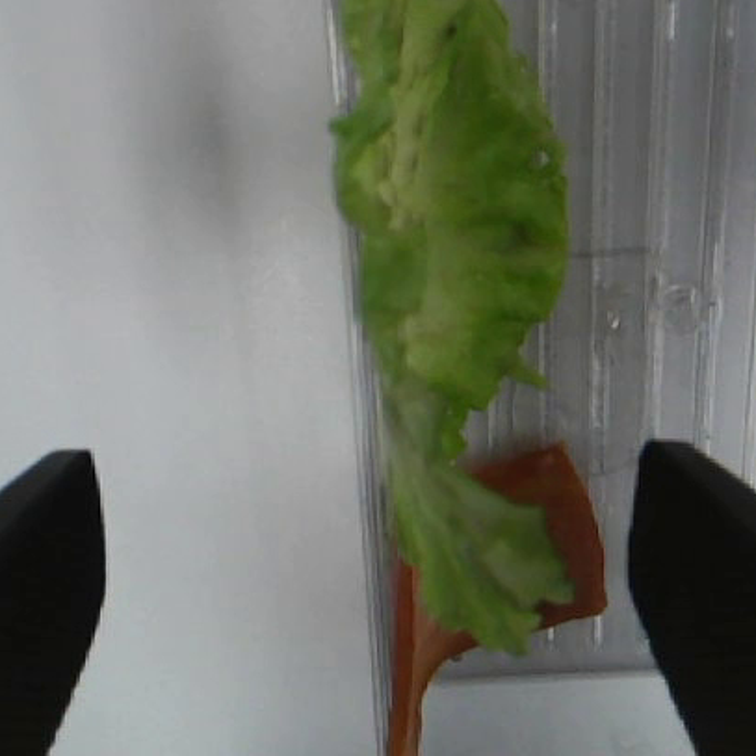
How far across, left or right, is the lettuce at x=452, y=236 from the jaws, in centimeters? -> 2 to the right
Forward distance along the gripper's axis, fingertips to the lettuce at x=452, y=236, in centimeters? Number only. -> 6
